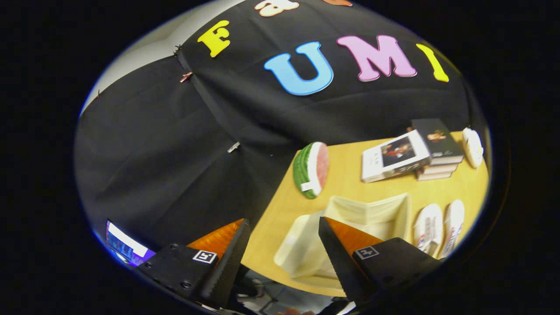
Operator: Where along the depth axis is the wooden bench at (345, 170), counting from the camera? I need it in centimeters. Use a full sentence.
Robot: Relative to the camera, the wooden bench at (345, 170) sits at a depth of 60.6 centimeters.
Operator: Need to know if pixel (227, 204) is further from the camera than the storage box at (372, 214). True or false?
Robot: True
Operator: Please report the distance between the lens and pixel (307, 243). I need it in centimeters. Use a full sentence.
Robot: Measured from the camera, pixel (307, 243) is 39.2 centimeters away.
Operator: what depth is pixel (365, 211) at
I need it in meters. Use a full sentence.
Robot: From where the picture was taken, pixel (365, 211) is about 0.284 meters away.
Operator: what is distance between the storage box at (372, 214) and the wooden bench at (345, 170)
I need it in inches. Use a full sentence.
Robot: distance from the storage box at (372, 214) to the wooden bench at (345, 170) is roughly 13.6 inches
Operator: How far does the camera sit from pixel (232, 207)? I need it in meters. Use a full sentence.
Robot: Pixel (232, 207) lies at roughly 0.881 meters from the camera.
